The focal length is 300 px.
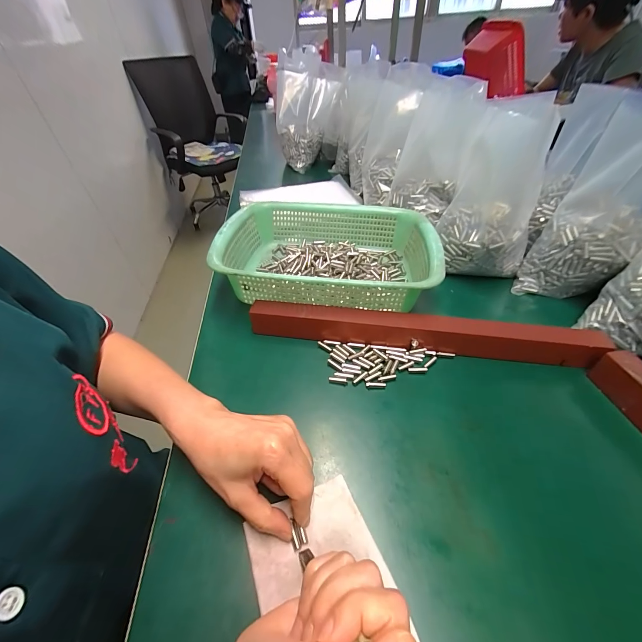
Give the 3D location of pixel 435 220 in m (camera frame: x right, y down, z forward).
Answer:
(0.193, -0.169, 0.503)

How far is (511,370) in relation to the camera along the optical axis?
14.13 inches

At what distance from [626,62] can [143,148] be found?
7.230 feet

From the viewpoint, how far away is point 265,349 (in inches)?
14.79

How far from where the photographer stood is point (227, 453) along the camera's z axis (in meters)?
0.22

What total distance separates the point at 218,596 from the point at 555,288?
1.678ft

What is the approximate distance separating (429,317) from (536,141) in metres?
0.24

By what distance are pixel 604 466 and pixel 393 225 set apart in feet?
1.35

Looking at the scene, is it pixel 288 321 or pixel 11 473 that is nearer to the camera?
pixel 11 473

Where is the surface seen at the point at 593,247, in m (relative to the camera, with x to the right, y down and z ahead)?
(0.337, -0.091, 0.369)

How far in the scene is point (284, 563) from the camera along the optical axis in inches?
8.49

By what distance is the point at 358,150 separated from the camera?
0.69 meters

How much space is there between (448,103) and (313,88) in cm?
45.8

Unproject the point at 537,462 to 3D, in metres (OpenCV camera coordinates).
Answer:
(0.275, 0.179, 0.381)

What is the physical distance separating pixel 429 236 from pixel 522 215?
0.394ft

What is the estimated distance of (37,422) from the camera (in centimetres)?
14.9

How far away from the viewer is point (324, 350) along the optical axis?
1.195 feet

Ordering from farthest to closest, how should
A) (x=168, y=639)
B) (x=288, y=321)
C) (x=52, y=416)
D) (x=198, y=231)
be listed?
(x=198, y=231)
(x=288, y=321)
(x=168, y=639)
(x=52, y=416)

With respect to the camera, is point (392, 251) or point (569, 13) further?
point (569, 13)

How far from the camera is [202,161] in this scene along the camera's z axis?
1929 mm

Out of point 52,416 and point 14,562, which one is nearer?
point 14,562

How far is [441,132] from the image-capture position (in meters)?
0.44

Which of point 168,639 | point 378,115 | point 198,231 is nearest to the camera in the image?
point 168,639
